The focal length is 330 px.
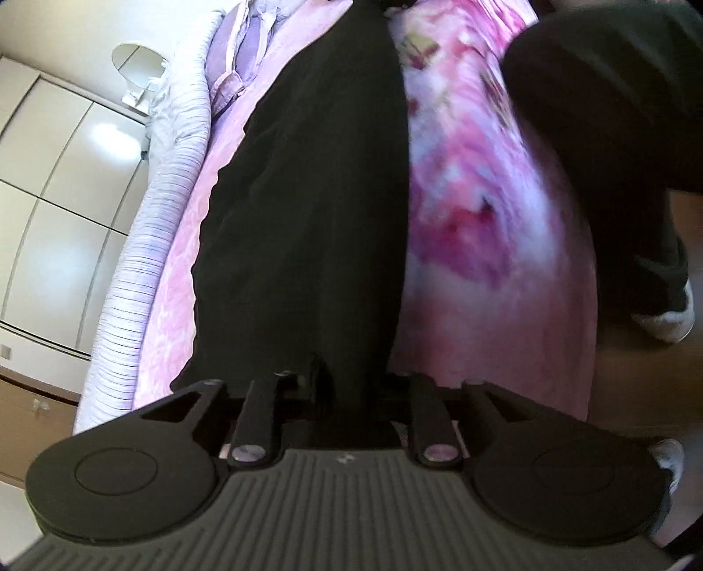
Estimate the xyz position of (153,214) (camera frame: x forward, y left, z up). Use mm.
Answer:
(804, 545, 170)

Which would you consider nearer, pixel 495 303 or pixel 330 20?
pixel 495 303

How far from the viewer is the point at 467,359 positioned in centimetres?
14.2

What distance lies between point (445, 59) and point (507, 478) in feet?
0.90

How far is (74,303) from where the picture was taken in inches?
58.54

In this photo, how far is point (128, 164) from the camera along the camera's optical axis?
1.68m

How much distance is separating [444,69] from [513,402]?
0.24 m

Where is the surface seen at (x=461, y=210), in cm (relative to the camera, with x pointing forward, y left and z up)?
(16.1, -6.3, 3.4)

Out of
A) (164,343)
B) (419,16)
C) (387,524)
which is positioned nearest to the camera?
(387,524)

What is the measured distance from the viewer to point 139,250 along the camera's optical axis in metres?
0.77

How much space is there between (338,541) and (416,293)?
13.2 cm

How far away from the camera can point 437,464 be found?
2.07 inches

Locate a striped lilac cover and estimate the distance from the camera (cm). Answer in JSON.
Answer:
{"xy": [150, 246], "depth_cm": 77.9}

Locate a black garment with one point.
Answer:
[308,198]

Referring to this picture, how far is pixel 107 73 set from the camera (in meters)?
1.24

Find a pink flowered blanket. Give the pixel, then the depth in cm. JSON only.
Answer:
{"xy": [475, 229], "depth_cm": 15.7}

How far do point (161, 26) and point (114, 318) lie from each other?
4.558 ft

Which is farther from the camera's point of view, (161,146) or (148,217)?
(161,146)

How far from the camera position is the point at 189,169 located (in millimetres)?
860

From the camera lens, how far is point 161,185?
846 millimetres
